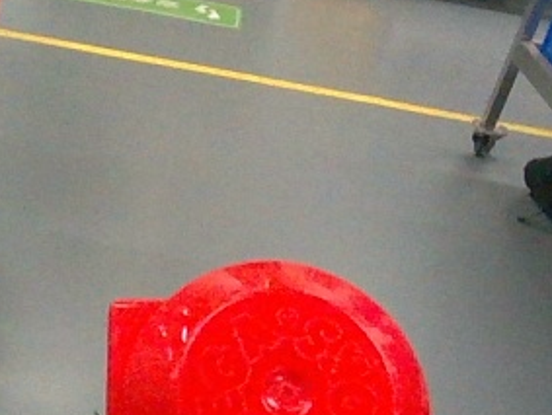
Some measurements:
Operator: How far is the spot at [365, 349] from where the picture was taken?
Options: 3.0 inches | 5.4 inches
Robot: 3.0 inches
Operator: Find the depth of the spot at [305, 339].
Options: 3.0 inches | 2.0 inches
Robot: 3.0 inches
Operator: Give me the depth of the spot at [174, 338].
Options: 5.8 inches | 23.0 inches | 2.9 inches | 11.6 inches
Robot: 2.9 inches
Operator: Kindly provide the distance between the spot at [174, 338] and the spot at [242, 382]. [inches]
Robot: 0.3 inches.
